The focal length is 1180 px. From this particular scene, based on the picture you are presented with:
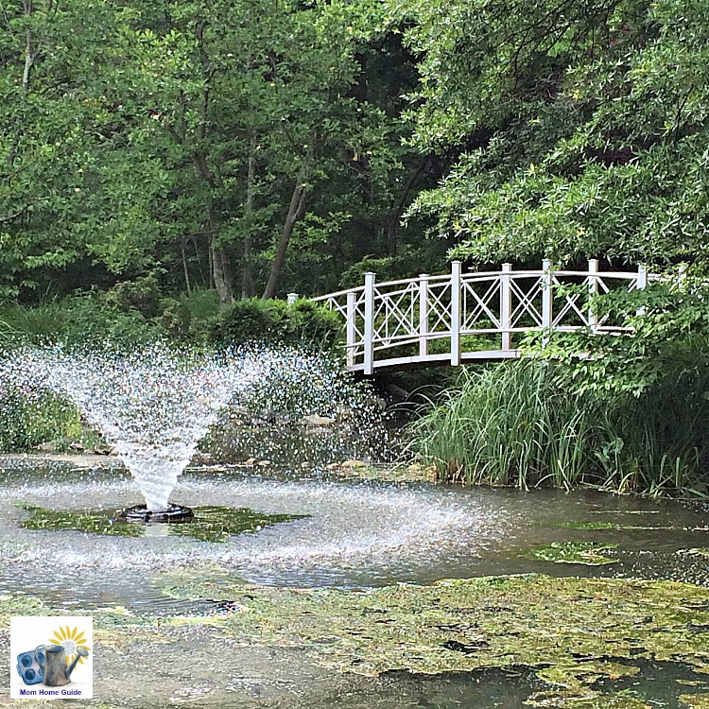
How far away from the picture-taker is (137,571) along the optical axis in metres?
6.51

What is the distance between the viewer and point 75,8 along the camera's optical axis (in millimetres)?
17641

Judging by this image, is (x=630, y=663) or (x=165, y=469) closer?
(x=630, y=663)

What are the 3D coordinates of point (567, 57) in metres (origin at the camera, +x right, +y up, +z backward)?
(2.17, 3.03, -12.06)

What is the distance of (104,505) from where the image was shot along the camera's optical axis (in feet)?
29.8

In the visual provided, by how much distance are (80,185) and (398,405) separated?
601 cm

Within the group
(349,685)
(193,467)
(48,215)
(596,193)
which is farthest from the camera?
(48,215)

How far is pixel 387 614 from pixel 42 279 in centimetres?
1708

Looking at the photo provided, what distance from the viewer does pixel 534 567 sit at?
6.79 m

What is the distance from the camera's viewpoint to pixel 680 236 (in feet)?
28.7

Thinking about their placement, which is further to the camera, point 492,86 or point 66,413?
point 66,413

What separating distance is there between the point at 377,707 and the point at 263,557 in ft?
9.64

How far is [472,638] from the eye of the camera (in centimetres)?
509

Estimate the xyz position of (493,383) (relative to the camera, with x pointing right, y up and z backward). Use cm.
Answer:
(137, -28, -1163)

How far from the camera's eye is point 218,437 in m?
15.1

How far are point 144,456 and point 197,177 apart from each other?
1209 centimetres

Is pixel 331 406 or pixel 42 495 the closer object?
pixel 42 495

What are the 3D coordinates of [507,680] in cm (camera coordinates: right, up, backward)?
(57, -123, -446)

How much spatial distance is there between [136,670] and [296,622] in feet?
3.33

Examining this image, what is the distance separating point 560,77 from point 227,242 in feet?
24.6

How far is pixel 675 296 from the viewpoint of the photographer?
9508 mm

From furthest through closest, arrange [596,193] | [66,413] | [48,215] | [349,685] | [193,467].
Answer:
[48,215]
[66,413]
[193,467]
[596,193]
[349,685]

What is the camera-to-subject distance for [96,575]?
253 inches
